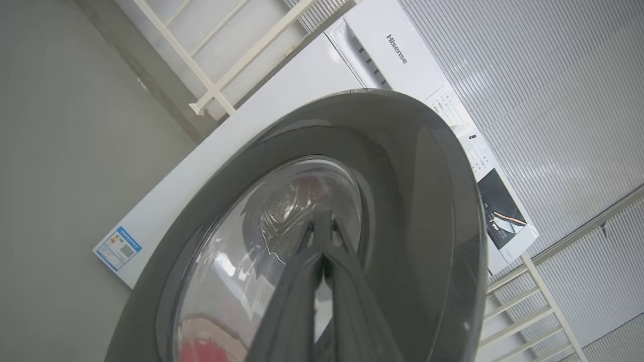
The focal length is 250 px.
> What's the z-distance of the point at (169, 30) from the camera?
4.5 feet.
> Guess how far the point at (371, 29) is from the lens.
1.5 feet.
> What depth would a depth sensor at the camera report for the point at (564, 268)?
5.1 feet.
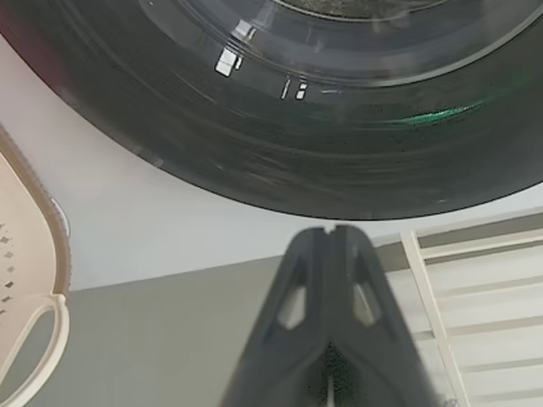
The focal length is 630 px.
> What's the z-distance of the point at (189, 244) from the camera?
2.0 feet.
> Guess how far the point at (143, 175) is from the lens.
1.8 feet.
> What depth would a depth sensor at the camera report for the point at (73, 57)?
1.4 feet.
